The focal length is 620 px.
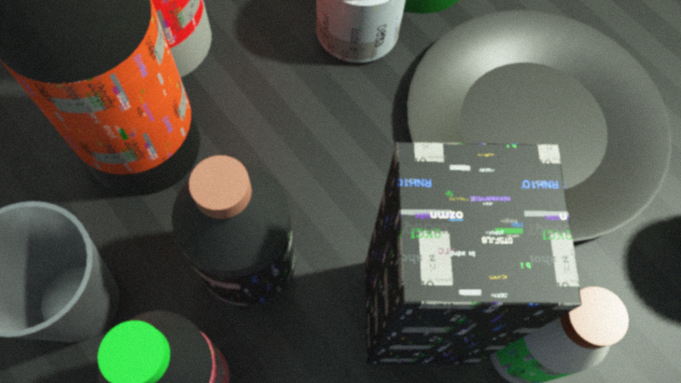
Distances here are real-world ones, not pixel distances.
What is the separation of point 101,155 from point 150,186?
59 mm

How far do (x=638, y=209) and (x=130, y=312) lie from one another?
0.377 m

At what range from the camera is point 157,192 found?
0.467m

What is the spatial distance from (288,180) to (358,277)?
0.093 metres

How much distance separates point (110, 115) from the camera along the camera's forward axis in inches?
14.14

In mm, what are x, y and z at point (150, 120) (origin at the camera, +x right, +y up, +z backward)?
(-120, 45, -387)

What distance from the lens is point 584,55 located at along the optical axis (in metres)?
0.518

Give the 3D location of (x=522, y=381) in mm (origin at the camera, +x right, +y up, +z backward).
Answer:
(120, -126, -406)

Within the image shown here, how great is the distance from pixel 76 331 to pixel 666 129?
1.492 feet

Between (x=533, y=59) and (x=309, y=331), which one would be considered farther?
(x=533, y=59)

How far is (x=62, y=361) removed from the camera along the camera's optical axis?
1.370 feet

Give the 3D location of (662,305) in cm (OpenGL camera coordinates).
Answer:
(23.4, -8.3, -44.8)

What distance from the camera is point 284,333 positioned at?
0.430 metres

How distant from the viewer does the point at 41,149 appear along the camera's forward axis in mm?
478

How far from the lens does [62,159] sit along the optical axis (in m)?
0.475

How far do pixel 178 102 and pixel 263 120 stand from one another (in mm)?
96

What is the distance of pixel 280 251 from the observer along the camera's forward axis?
0.360 metres

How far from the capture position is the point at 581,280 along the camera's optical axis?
0.453 m
